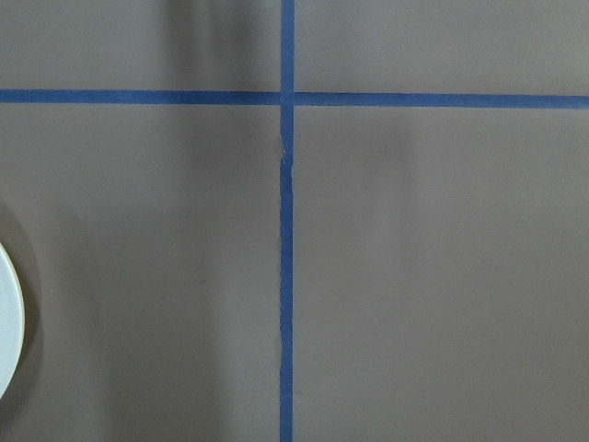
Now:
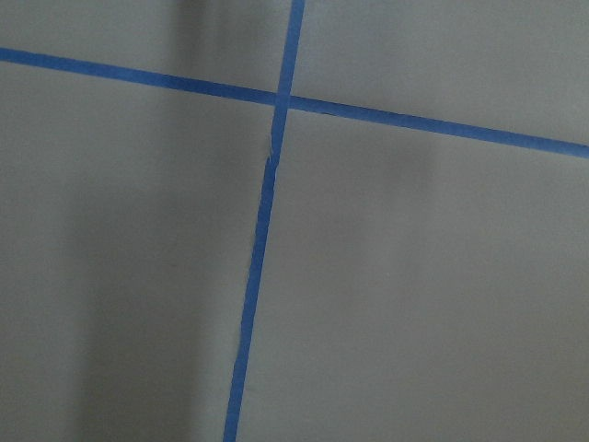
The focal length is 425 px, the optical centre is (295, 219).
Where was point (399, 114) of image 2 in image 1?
[407, 94]
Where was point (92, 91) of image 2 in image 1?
[95, 119]
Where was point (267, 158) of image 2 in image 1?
[280, 160]
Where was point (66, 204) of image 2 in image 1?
[87, 237]
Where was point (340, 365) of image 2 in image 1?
[385, 355]
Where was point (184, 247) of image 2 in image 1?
[211, 261]
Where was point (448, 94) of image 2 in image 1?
[454, 66]
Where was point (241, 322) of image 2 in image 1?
[280, 328]
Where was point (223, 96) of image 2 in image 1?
[226, 103]
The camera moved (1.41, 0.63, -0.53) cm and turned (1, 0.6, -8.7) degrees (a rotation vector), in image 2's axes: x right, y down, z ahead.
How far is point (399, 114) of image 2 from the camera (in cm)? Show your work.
In image 1: (407, 94)
Lens distortion: small
Corrected for the turn = (407, 94) rotated by (-1, -0.6, 8.7) degrees = (419, 120)
Disparity in x = 419 - 399 = 20 px
Pixels from centre = 419 - 295 = 124 px
Depth = (focal length × move right - pixels from centre × move ahead) / disparity = (425 × 1.41 - 124 × (-0.53)) / 20 = (599.25 - (-65.72)) / 20 = 664.97 / 20 = 33.2 cm
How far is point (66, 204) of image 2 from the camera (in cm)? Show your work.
In image 1: (87, 237)
Lens distortion: small
Corrected for the turn = (87, 237) rotated by (-1, -0.6, 8.7) degrees = (81, 212)
Disparity in x = 81 - 66 = 15 px
Pixels from centre = 81 - 295 = -214 px
Depth = (focal length × move right - pixels from centre × move ahead) / disparity = (425 × 1.41 - (-214) × (-0.53)) / 15 = (599.25 - 113.42) / 15 = 485.83 / 15 = 32.4 cm
